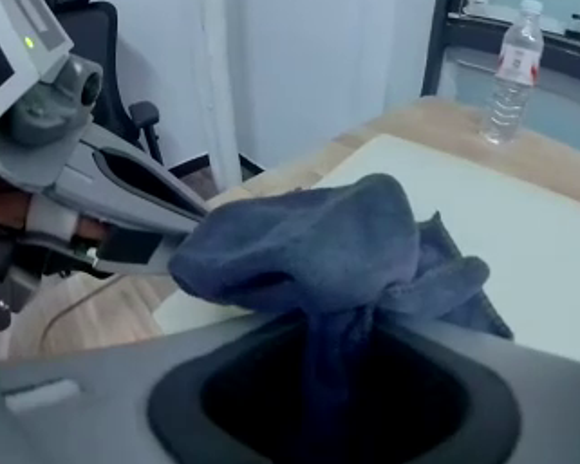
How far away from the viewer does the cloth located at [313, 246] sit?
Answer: About 0.10 meters.
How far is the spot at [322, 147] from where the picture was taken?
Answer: 0.36 meters, roughly.
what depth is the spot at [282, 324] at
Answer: Roughly 0.10 meters from the viewpoint.
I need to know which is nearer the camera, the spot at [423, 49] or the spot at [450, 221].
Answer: That would be the spot at [450, 221].
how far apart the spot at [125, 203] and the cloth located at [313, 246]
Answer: I get 0.08 meters.
